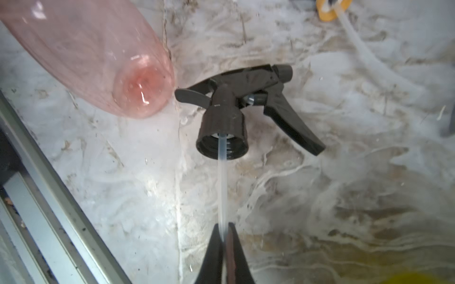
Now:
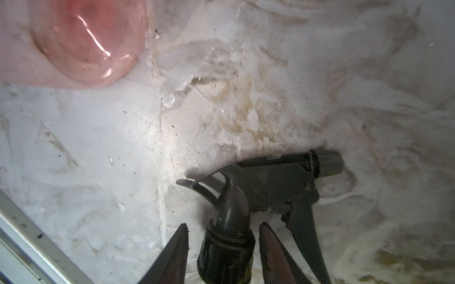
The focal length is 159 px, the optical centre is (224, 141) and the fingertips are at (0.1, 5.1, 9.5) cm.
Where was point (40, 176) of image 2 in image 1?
[97, 177]
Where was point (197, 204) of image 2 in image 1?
[201, 184]
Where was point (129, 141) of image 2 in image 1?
[159, 147]
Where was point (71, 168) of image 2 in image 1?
[119, 169]
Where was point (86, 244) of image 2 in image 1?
[120, 228]
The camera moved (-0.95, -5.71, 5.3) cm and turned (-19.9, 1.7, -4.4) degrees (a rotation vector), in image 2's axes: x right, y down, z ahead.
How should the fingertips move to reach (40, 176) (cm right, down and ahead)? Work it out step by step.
Match in image 1: (97, 177)
Lens distortion: small
Without the rotation = (97, 177) rotated by (19.9, -1.7, 4.4) degrees = (90, 111)
Shift in y = 111 - 176 = -65 px
Pixels from centre = 111 - 141 = -30 px
Depth = (focal length × move down - pixels from centre × move ahead) / shift = (159 × (-5.71) - (-30) × 5.3) / (-65) = (-907.89 - (-159)) / (-65) = -748.89 / (-65) = 11.5 cm
Right of the camera = (x - centre x) × depth / focal length = (40 - 224) × 11.5 / 159 = -13.3 cm
Down from the camera = (y - centre y) × depth / focal length = (176 - 141) × 11.5 / 159 = 2.5 cm
From the fingertips = (right, down, depth) - fingertips = (-13.3, 2.5, 11.5) - (0.1, 5.1, 9.5) = (-13.4, -2.6, 2.0) cm
Would closing now pinch that exact spot? no
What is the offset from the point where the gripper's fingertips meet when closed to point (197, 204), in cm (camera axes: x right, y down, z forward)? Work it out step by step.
Match in image 1: (201, 184)
Lens distortion: small
Without the rotation = (201, 184) rotated by (19.9, -1.7, 4.4) degrees = (196, 126)
Shift in y = 126 - 204 = -78 px
Pixels from centre = 126 - 141 = -15 px
Depth = (focal length × move down - pixels from centre × move ahead) / shift = (159 × (-5.71) - (-15) × 5.3) / (-78) = (-907.89 - (-79.5)) / (-78) = -828.39 / (-78) = 10.6 cm
Right of the camera ≈ -1.8 cm
Down from the camera ≈ 3.9 cm
From the fingertips = (right, down, depth) - fingertips = (-1.8, 3.9, 10.6) - (0.1, 5.1, 9.5) = (-1.9, -1.2, 1.1) cm
Would closing now pinch that exact spot? maybe
